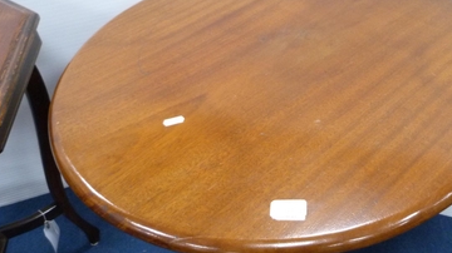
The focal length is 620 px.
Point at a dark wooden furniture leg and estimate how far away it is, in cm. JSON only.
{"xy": [47, 154], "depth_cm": 125.8}
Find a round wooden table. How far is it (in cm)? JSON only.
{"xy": [284, 118], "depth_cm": 88.2}
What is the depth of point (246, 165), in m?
0.822
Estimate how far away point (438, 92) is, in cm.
89.8
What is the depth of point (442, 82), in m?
0.913
